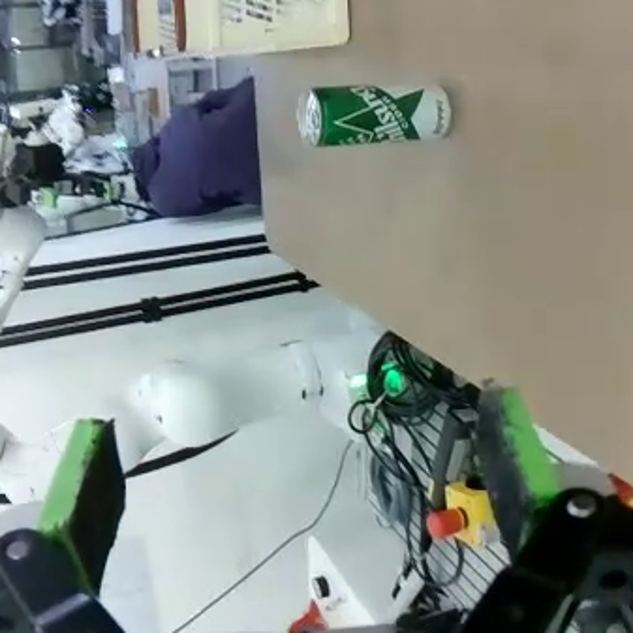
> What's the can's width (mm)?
approx. 49 mm
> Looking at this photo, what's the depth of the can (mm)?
approx. 567 mm
